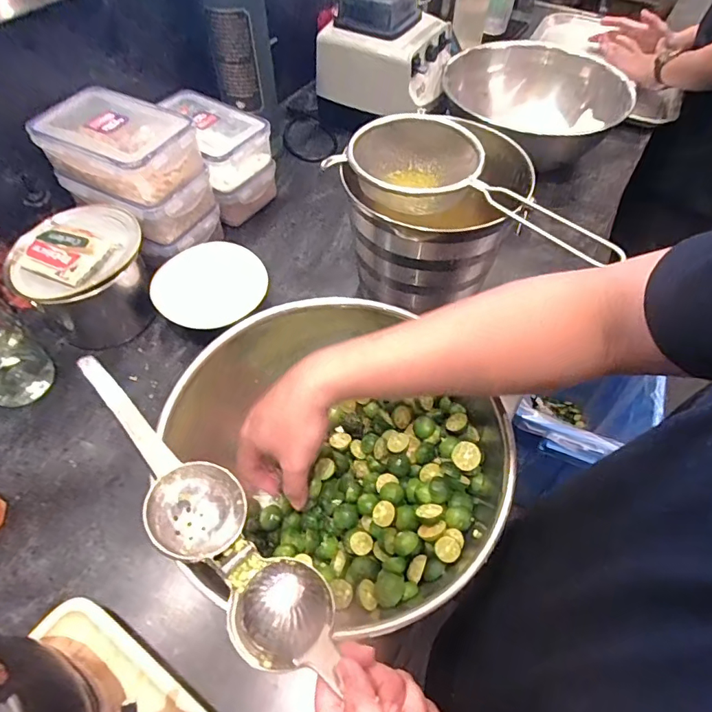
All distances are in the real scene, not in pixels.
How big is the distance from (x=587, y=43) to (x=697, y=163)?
0.407 m

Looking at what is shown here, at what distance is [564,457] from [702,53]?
0.783m

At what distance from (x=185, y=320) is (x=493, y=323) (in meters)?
0.390

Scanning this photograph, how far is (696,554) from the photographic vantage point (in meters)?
0.223

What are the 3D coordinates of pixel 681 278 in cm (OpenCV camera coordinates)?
(20.6, -4.9, 29.3)

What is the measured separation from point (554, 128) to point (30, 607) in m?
1.062

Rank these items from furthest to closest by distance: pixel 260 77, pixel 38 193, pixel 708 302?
pixel 260 77
pixel 38 193
pixel 708 302

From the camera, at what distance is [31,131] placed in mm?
575

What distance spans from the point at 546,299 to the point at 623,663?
23.3cm

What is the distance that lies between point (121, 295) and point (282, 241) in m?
0.256

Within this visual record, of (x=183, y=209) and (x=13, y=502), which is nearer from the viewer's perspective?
(x=13, y=502)

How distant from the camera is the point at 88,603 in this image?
428mm

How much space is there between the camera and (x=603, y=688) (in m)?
0.236

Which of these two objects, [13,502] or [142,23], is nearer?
[13,502]

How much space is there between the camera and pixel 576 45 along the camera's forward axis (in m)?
1.105

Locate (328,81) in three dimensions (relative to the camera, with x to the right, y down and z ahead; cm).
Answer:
(-4.9, -49.1, 82.8)

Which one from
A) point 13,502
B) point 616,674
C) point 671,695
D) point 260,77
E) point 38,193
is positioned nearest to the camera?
point 671,695

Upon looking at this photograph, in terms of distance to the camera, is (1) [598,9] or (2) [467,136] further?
(1) [598,9]

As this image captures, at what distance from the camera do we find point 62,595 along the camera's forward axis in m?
0.454

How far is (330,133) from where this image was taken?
91.5 centimetres

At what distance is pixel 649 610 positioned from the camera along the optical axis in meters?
0.234

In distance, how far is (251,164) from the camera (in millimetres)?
729

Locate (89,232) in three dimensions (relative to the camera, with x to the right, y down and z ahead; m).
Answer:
(-0.331, -0.153, 0.574)
